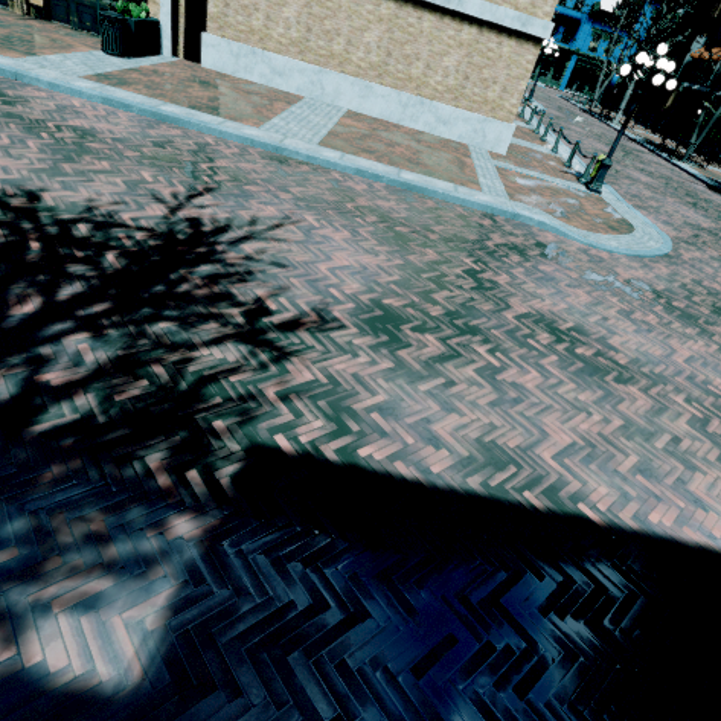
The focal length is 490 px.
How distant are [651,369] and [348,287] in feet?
13.3

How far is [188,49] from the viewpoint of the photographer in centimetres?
1465

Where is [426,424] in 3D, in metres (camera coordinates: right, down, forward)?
(0.60, 0.57, 4.37)

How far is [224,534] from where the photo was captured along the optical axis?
3174 mm

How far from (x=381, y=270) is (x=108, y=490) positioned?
14.3 ft

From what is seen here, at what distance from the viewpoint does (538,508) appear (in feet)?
12.7

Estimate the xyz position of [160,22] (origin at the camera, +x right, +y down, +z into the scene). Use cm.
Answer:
(-553, -944, 1364)

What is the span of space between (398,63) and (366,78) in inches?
39.8

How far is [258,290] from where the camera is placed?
217 inches

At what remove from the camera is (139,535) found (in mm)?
3065

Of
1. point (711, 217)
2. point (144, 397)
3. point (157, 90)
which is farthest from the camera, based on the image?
point (711, 217)

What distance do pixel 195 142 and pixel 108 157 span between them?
195 centimetres

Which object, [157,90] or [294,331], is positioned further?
[157,90]

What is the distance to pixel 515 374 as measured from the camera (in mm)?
5324

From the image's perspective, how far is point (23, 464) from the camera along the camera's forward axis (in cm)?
328

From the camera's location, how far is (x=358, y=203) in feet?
27.9

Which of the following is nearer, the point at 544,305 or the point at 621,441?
the point at 621,441

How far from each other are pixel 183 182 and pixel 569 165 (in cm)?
1293

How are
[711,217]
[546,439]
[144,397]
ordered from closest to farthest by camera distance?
1. [144,397]
2. [546,439]
3. [711,217]

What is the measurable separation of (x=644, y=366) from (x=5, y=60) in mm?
12848

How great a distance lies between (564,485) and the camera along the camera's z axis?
13.5ft

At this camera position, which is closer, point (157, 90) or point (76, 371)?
point (76, 371)

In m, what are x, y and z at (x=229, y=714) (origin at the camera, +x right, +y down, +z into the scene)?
(-0.62, 1.70, 2.46)
